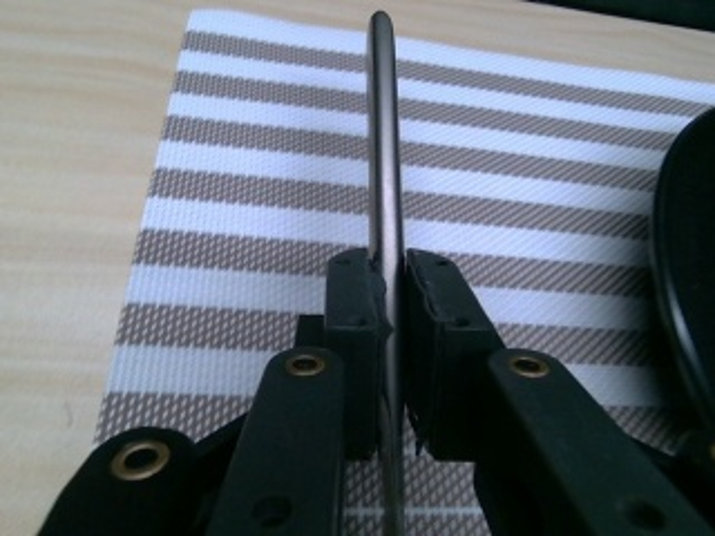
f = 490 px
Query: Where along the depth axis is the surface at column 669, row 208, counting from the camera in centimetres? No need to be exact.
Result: 13 centimetres
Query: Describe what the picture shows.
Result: A black gripper holds a thin metal rod-like utensil upright in view over a striped placemat on a light wooden table, with part of a dark rounded object at the right.
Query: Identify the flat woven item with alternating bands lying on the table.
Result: A striped placemat.
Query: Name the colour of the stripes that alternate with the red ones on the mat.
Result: No red stripes; they're brownish-grey and white.
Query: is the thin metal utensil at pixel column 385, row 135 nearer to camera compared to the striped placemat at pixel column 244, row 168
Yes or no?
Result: Yes
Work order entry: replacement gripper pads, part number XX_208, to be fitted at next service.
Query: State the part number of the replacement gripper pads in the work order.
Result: The part number of the replacement gripper pads is XX_208.
